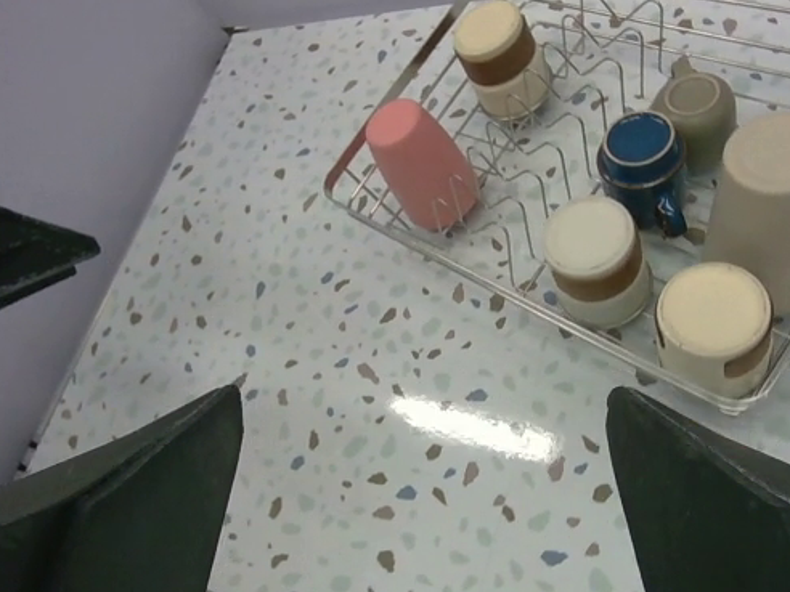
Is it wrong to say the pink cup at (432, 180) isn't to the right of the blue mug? no
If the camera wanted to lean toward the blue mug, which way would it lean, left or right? right
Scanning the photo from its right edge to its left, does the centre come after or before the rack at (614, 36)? after
